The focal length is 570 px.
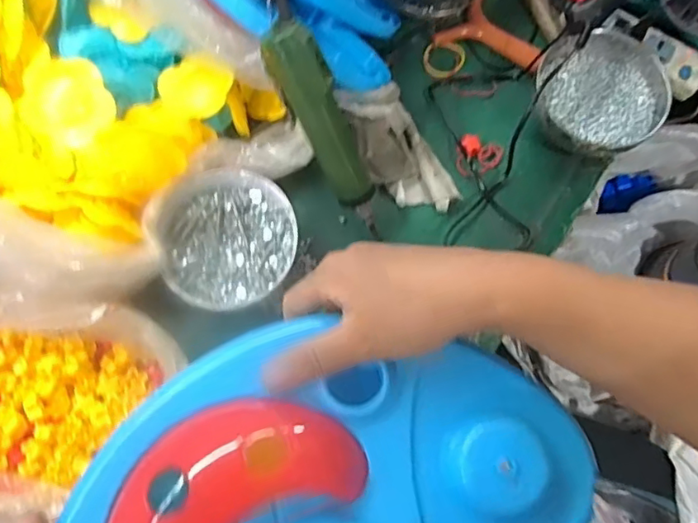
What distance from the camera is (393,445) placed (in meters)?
0.308

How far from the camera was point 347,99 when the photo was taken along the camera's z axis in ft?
1.969

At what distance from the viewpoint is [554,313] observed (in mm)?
277

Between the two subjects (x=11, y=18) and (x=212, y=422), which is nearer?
(x=212, y=422)

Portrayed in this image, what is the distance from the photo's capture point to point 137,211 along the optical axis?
0.560 m

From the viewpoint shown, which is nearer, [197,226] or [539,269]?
[539,269]

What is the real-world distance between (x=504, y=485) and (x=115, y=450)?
0.679ft

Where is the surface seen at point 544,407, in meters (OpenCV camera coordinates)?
(0.106, 0.079, 0.311)

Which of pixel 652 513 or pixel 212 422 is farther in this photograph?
pixel 652 513

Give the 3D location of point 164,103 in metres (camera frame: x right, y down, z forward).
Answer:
(-0.191, -0.163, 0.584)

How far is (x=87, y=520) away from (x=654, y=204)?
2.754 feet

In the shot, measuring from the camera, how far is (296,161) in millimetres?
605

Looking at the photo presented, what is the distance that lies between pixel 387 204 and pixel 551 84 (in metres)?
0.230

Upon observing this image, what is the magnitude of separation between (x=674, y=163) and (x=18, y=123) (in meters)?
0.877

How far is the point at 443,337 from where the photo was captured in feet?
0.926

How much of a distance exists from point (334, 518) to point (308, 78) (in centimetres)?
35.8

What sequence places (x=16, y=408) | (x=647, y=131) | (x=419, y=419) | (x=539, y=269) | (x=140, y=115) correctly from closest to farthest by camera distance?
(x=539, y=269) < (x=419, y=419) < (x=16, y=408) < (x=140, y=115) < (x=647, y=131)

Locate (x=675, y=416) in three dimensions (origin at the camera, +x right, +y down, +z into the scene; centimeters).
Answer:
(16.2, 7.7, 28.7)

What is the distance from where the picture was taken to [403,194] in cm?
62.7

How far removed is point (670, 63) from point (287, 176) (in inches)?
18.54

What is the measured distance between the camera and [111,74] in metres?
0.574

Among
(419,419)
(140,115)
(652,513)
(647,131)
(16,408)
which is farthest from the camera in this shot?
(652,513)

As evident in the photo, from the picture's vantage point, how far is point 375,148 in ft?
2.054
